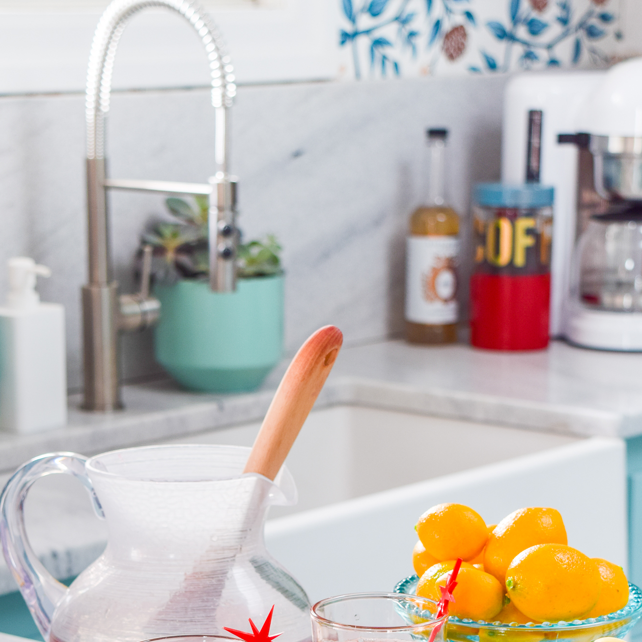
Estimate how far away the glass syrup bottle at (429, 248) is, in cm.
260.4
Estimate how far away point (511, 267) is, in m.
2.559
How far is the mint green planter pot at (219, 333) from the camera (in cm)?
217.8
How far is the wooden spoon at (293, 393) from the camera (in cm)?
89.5
